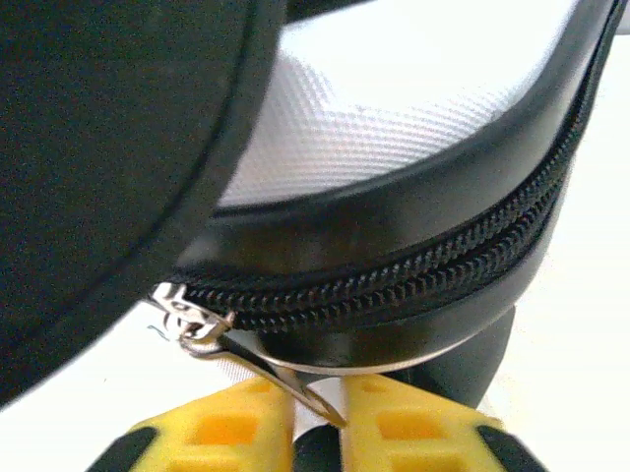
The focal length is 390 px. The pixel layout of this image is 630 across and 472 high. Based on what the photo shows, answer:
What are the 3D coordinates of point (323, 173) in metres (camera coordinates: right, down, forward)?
(0.001, -0.010, 0.059)

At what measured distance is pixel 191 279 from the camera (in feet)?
0.222

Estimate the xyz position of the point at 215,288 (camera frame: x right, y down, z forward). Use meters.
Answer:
(-0.017, 0.008, 0.067)

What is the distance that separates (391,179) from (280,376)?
0.048 m

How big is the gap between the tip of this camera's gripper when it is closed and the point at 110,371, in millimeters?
210

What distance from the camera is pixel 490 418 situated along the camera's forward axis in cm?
6.6

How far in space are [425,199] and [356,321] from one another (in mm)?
25

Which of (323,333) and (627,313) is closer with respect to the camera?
(323,333)

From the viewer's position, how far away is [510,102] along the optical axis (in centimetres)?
6.2

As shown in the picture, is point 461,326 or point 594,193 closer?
point 461,326

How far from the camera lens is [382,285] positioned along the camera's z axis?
68 mm

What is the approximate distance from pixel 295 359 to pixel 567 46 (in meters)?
0.073

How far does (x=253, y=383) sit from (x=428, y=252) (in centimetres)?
4.5

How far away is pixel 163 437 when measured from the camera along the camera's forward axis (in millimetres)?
62

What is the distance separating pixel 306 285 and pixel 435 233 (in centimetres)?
2.4

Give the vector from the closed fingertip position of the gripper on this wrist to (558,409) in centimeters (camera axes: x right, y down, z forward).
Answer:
(10.2, 3.6, 6.9)

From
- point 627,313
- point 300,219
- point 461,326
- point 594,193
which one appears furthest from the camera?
point 594,193

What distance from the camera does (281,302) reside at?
2.62 inches

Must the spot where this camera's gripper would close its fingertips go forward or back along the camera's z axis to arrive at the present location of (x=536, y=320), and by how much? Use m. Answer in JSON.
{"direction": "forward", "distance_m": 0.096}

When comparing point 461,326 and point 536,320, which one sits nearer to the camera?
point 461,326

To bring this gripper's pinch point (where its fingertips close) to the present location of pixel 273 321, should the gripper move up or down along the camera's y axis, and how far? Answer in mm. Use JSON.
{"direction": "up", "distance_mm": 21}

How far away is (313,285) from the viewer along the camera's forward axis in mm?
67

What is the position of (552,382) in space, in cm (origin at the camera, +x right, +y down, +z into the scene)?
(10.5, 6.3, 16.9)

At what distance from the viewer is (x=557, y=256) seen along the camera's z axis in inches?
8.19

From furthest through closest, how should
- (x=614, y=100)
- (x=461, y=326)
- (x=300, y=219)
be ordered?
(x=614, y=100)
(x=461, y=326)
(x=300, y=219)

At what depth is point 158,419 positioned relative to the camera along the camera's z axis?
0.067m

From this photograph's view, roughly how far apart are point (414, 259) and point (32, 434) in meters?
0.277
